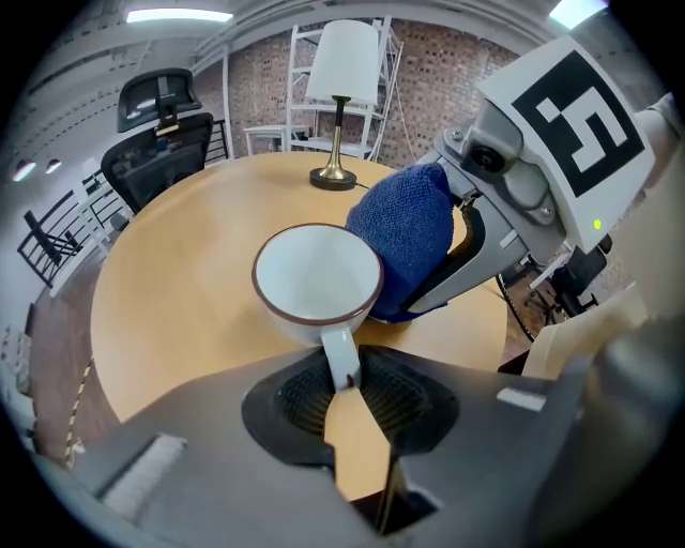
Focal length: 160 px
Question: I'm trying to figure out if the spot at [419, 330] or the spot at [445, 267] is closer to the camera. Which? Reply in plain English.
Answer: The spot at [445, 267] is nearer the lens.

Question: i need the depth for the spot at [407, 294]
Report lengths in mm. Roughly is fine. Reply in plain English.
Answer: Around 116 millimeters.

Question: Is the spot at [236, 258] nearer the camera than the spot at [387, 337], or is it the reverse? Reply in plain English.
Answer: That would be the spot at [387, 337].

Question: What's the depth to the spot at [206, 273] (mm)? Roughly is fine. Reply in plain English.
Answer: The depth is 182 millimeters.

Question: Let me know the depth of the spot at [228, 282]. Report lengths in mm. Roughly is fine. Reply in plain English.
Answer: I'd estimate 180 millimeters.

